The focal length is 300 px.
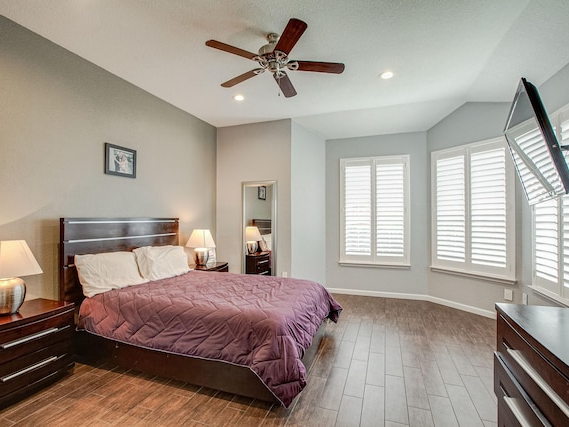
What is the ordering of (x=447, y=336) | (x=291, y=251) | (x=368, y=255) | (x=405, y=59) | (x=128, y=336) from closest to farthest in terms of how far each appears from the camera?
(x=128, y=336)
(x=405, y=59)
(x=447, y=336)
(x=291, y=251)
(x=368, y=255)

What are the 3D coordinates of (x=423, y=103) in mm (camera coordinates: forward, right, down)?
(4072, 1866, -1482)

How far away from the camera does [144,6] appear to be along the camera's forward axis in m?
2.20

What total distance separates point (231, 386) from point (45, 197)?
92.0 inches

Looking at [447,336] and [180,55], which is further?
[447,336]

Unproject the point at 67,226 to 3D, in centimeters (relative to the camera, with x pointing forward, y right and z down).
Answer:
(275, -205, 12)

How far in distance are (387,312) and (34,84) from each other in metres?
4.88

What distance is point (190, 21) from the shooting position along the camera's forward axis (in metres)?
2.37

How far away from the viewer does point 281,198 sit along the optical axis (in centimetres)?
464

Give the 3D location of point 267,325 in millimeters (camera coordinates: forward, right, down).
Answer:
(2124, -124, 798)

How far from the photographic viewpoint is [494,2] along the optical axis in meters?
2.17

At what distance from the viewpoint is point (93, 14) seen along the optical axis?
2.29 meters

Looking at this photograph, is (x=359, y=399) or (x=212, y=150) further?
(x=212, y=150)

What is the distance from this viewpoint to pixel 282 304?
2471 millimetres

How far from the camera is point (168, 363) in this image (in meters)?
2.36

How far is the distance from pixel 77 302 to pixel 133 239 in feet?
2.89

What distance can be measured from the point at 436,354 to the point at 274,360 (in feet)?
6.33

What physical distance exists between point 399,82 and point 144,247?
3534 millimetres

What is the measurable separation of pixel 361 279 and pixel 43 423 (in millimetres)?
4621

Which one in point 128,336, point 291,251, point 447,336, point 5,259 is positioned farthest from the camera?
point 291,251

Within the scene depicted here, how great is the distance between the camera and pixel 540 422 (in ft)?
3.06

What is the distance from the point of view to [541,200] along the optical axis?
6.15 ft

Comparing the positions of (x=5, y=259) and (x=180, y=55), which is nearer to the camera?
(x=5, y=259)
